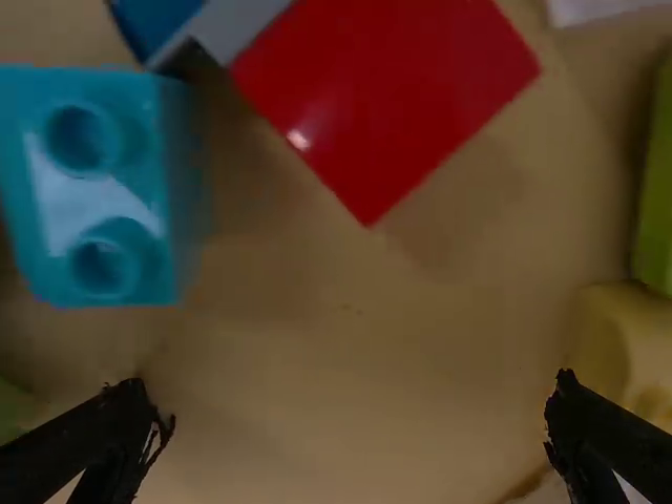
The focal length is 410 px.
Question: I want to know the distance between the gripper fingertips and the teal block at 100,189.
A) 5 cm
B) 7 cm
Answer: B

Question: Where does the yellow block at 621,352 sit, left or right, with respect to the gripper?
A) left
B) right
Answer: B

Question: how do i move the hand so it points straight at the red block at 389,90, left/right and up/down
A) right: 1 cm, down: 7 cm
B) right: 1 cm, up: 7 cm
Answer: B

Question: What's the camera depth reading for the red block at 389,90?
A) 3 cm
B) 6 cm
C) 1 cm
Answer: B

